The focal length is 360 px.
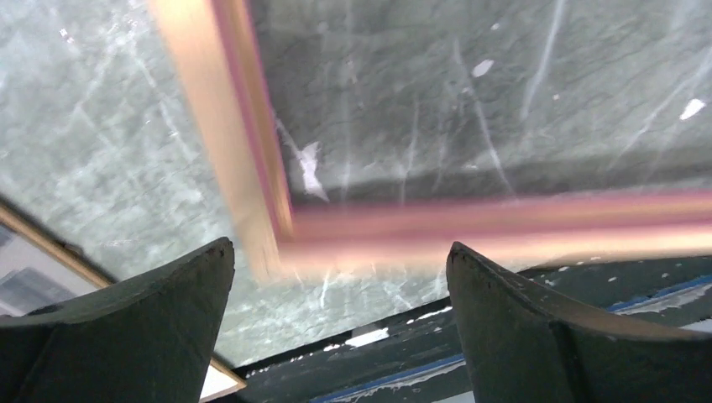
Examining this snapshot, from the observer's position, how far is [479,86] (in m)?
0.150

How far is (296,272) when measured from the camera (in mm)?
206

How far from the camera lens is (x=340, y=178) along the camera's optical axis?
17.1 cm

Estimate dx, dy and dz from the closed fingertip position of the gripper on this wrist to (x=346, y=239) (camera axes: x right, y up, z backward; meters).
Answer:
(0.002, -0.001, -0.040)

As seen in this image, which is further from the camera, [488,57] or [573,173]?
[573,173]

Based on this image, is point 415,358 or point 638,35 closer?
point 638,35

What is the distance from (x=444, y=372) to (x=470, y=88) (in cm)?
22.0

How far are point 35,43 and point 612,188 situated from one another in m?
0.260

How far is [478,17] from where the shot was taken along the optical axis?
0.134 metres

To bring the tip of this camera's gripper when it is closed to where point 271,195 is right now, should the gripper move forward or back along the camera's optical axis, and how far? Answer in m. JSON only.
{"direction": "forward", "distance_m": 0.022}

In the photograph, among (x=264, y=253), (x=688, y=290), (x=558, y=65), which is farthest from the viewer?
(x=688, y=290)

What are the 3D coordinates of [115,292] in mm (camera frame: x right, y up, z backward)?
(-58, -22, -87)

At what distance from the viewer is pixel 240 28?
0.422ft

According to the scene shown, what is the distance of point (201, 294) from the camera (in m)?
0.116

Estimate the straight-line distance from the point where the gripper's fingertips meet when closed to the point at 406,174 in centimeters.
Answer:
5.0

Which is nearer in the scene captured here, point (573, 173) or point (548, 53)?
point (548, 53)

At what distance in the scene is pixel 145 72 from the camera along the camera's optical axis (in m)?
0.134

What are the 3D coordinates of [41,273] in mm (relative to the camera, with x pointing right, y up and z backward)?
(-159, -35, -182)

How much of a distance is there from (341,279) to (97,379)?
0.488 feet

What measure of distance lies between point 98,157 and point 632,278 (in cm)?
31.2

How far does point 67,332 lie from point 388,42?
0.419 feet

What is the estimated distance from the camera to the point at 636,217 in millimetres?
195

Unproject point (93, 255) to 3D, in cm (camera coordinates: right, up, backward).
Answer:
(-13.4, -2.7, -18.4)

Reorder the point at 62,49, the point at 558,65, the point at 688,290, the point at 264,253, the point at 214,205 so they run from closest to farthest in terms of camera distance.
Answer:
the point at 62,49
the point at 558,65
the point at 214,205
the point at 264,253
the point at 688,290

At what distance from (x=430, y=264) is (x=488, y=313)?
0.108 meters

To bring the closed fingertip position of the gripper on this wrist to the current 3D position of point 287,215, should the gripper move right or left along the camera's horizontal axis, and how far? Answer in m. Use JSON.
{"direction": "left", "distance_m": 0.027}

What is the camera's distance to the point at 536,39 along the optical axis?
0.460 feet
